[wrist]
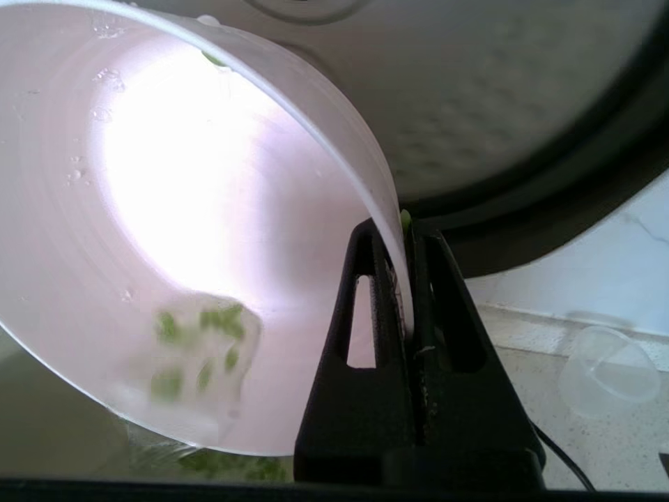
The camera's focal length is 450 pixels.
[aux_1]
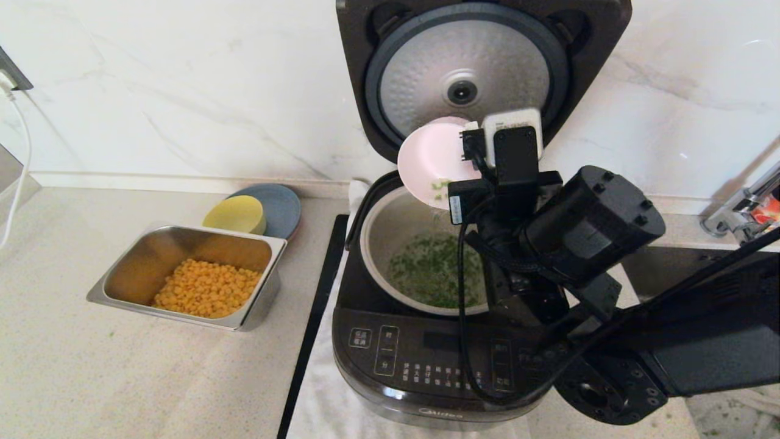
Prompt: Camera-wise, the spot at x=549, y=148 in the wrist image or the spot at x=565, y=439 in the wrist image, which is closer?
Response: The spot at x=549, y=148 in the wrist image.

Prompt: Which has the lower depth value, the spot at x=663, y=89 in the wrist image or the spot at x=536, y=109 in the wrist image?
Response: The spot at x=663, y=89 in the wrist image.

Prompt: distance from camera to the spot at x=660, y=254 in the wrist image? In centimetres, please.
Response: Roughly 41.6 cm.

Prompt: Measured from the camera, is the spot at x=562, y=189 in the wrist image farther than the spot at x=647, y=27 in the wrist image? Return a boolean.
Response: True

